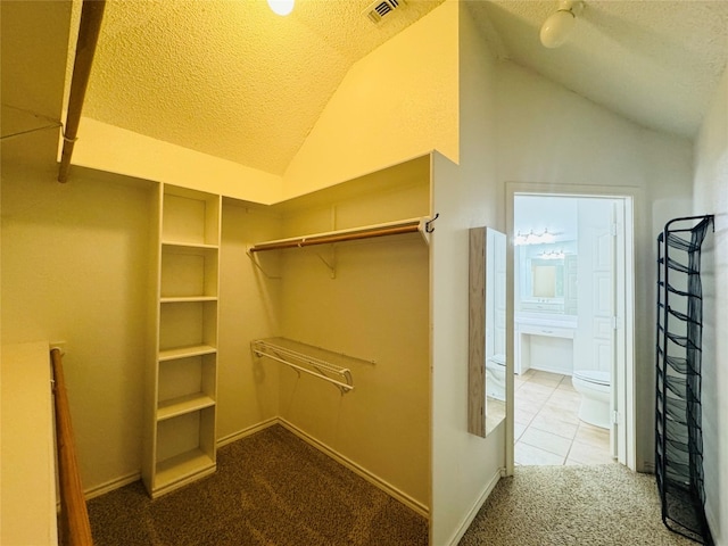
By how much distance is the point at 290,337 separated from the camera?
2.68m

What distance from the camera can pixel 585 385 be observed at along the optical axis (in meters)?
2.90

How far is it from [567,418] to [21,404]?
402 centimetres

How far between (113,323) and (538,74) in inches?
137

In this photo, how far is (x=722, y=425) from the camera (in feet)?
4.97

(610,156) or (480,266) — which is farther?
(610,156)

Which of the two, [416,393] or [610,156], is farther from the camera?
[610,156]

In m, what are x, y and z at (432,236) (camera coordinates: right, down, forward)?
(0.33, -0.18, 1.41)

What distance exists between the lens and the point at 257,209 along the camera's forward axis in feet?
8.57

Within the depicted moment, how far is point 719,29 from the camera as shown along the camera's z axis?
4.26 ft

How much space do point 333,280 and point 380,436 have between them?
1.14 m

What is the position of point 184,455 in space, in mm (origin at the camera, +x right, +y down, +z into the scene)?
(-1325, 1350, 2166)

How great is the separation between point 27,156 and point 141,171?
1.85 feet

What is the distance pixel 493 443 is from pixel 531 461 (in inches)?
25.5

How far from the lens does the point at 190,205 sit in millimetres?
2264

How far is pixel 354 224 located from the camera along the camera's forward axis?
7.06 ft

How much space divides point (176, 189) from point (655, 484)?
3.84 meters

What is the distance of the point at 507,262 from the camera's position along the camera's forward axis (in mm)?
2074

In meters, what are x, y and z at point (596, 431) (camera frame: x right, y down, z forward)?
(2.23, 1.52, 2.81)

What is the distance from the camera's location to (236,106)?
2.15m

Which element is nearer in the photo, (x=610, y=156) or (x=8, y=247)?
(x=8, y=247)
